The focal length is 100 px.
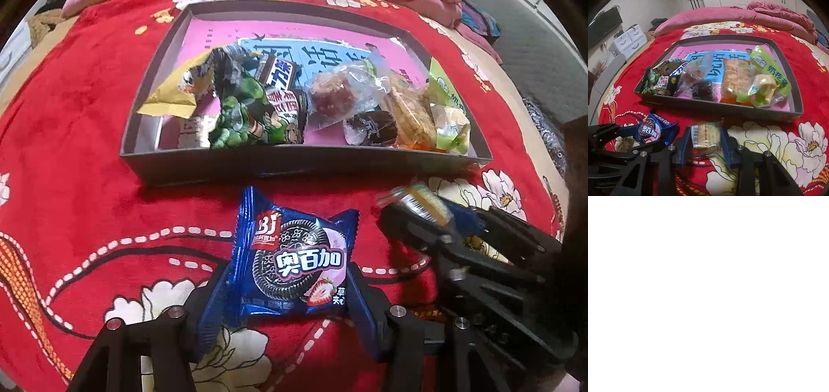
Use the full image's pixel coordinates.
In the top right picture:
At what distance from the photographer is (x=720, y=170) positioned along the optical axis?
85 mm

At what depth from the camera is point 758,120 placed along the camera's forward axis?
0.114m

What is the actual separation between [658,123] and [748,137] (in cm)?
12.2

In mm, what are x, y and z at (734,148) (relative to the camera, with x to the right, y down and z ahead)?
(23, 45, 74)

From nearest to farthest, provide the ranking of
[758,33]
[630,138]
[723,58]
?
[630,138], [723,58], [758,33]

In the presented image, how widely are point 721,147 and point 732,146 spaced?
0.80 inches

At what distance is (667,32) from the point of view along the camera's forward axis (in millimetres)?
562

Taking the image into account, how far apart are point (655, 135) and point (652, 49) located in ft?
1.521

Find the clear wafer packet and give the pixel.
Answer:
(705,135)

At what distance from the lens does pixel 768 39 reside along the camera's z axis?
186 mm

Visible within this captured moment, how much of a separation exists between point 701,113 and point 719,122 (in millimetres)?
32

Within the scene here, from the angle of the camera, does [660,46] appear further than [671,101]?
Yes

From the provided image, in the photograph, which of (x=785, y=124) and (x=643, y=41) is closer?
(x=785, y=124)

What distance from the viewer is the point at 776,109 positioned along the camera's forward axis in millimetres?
110

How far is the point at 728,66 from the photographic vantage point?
0.459 ft

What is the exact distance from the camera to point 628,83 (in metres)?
0.253

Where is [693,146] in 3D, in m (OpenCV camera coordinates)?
(-0.015, 0.050, 0.090)

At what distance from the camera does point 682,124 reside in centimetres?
13.1
